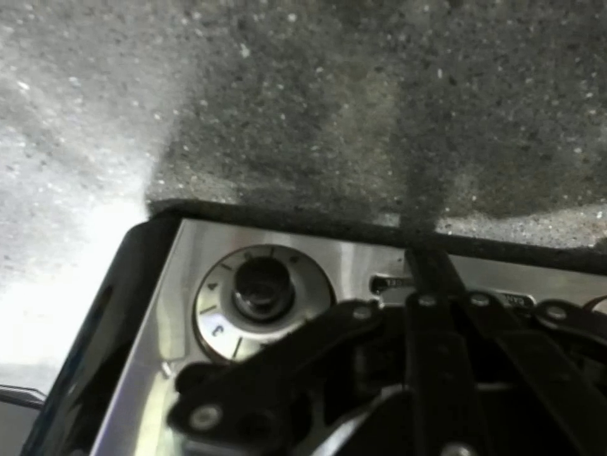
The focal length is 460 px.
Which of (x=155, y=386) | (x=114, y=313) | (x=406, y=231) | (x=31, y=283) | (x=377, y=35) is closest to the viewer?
(x=377, y=35)

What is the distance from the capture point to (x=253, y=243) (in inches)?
7.34

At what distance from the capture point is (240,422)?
0.086 metres

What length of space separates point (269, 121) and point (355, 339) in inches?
3.33

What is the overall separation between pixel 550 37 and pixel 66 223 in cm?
22.0

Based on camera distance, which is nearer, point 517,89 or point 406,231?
point 517,89

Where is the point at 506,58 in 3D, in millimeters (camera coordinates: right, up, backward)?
(58, 49, -129)

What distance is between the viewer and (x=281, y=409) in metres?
0.090

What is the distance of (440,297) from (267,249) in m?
0.073

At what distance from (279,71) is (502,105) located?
0.232 ft

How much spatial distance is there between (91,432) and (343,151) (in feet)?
0.398

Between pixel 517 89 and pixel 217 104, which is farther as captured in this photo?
pixel 217 104

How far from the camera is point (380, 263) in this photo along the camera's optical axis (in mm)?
185

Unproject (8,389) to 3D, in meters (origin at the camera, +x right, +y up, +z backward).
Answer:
(-0.325, -0.179, -0.542)

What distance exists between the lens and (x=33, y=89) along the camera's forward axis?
167mm

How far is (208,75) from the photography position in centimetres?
15.0

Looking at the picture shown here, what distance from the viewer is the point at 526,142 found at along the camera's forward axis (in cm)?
15.2

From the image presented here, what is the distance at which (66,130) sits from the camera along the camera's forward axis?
0.595ft

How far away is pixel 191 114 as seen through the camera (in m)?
0.165

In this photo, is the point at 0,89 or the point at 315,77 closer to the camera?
the point at 315,77

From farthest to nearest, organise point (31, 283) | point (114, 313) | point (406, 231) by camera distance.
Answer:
point (31, 283), point (406, 231), point (114, 313)

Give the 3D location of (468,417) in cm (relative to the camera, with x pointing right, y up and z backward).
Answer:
(2.7, -3.1, -7.4)

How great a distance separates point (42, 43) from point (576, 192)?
18.9cm
